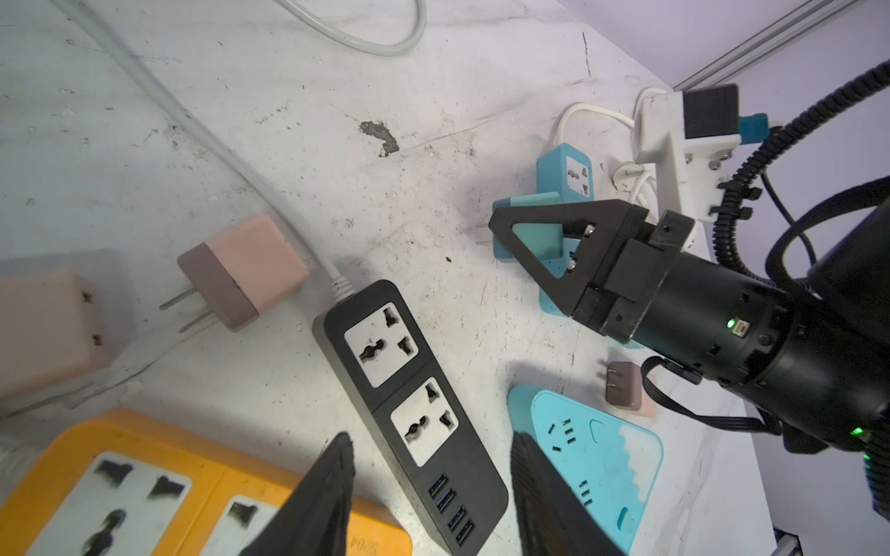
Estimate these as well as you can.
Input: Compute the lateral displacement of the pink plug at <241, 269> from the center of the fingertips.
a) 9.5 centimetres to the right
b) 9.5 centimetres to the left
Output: b
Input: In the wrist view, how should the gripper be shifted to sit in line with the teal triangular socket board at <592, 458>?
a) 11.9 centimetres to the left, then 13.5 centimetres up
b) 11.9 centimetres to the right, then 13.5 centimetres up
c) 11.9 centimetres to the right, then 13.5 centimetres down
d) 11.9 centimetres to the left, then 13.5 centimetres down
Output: c
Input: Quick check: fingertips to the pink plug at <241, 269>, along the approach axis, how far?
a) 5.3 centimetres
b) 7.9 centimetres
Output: b
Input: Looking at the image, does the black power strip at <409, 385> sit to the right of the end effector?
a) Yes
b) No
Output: b
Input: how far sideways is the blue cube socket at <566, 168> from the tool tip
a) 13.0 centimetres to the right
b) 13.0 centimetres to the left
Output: a
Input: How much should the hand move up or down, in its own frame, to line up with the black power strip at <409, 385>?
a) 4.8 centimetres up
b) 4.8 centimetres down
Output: b
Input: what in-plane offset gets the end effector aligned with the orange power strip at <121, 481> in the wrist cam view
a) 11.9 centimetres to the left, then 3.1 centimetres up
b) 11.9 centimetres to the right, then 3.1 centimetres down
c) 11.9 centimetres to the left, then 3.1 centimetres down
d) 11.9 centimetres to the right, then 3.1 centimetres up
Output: c
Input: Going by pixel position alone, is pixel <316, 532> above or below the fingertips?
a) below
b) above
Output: a
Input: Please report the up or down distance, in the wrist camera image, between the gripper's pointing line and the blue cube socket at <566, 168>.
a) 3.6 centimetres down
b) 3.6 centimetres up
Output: b
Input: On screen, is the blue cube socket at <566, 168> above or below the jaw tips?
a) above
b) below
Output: a
